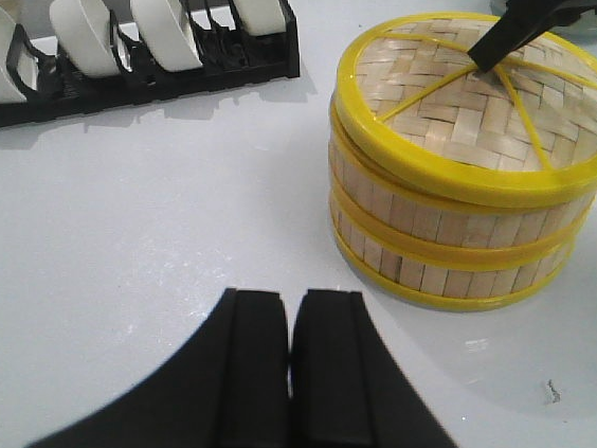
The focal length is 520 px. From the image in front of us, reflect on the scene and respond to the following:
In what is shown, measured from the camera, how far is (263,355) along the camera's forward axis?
0.091 meters

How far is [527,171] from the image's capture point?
337 millimetres

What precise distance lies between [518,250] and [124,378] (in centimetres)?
31.0

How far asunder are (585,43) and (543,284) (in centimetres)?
42.0

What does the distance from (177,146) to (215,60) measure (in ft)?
0.452

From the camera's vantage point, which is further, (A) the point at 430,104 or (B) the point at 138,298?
(B) the point at 138,298

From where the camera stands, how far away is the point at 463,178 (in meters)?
0.334

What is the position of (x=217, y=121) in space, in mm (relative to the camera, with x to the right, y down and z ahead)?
(-97, -123, 618)

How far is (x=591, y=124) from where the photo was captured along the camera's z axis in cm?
36.0

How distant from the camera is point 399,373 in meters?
0.088

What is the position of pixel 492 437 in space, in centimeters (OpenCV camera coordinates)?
(13.3, 14.6, 36.3)

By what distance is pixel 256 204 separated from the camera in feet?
1.714

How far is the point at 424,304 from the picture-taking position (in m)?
0.435

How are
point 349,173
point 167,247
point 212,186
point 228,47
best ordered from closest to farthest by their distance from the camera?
point 349,173
point 167,247
point 212,186
point 228,47

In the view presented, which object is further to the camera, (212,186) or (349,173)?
(212,186)

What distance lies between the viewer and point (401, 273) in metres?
0.419

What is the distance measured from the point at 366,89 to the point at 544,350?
23.9 cm

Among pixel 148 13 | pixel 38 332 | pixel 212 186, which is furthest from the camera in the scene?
pixel 148 13

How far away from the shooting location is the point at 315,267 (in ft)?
1.530

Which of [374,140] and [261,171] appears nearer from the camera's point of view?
[374,140]

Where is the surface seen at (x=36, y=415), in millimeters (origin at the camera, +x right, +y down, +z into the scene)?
(-194, 141, 388)

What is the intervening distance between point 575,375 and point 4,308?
46.3cm

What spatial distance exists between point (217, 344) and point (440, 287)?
348 mm
